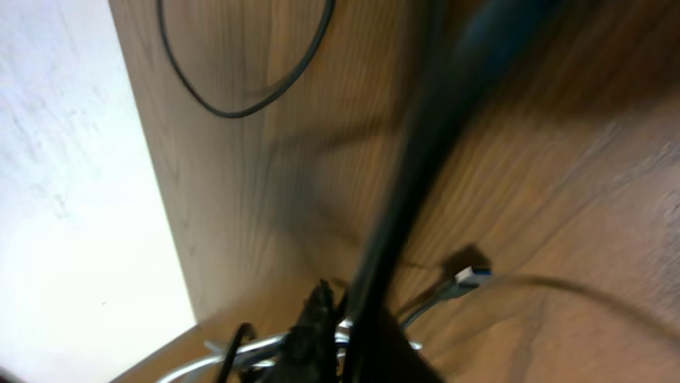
Input: Could you figure out which of the point at 587,164 and the point at 46,129 is farther away?
Output: The point at 46,129.
Input: The point at 375,88 and the point at 259,147: which of them is farther from the lens?
Output: The point at 259,147.
Input: Find the distance between the point at 565,69 and the camera.
Output: 108 mm.
Input: Please report the distance between the lens and the point at 474,355.
Output: 193 mm.
Input: How much distance separates the camera from the point at 421,168?
Output: 167 mm.
Input: I'm wondering how far the point at 565,69 is from the point at 46,129.
Output: 579 mm.
